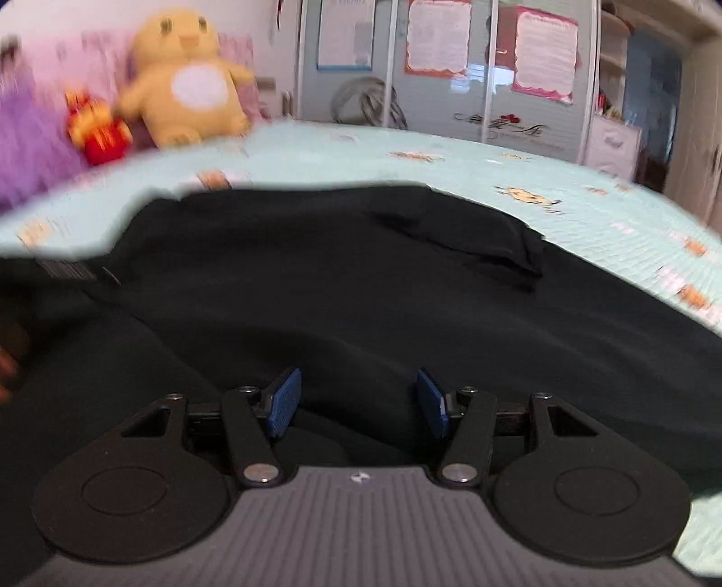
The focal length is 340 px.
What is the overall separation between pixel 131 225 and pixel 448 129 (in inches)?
83.33

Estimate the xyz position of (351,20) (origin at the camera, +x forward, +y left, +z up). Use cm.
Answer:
(170.6, 7.8, 185.9)

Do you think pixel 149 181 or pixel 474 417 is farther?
pixel 149 181

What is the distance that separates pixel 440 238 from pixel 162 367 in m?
0.212

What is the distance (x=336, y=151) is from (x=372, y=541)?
0.787 meters

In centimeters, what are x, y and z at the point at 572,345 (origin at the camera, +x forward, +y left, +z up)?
(17.9, -13.1, -3.1)

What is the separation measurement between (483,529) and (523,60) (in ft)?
7.598

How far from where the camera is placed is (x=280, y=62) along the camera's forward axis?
71.57 inches

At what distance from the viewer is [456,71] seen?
5.657 ft

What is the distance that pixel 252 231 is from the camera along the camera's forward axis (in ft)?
0.815

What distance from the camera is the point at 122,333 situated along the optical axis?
0.145 m

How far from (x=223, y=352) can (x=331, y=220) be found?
14.6cm

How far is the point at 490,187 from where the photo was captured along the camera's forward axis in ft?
1.796

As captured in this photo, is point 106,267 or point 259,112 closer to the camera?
point 106,267

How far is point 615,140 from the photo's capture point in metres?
1.521

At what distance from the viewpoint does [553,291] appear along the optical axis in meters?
0.227

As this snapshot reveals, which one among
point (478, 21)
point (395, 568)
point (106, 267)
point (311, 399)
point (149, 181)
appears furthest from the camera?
point (478, 21)

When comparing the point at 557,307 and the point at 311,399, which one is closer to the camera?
the point at 311,399

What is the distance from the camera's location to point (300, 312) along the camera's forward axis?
7.61 inches

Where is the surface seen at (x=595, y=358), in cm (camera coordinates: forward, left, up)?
(16.7, -14.2, -3.8)

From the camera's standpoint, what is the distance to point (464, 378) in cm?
15.7

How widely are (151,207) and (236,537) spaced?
36.3 cm

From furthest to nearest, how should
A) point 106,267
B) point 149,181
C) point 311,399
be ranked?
point 149,181
point 106,267
point 311,399
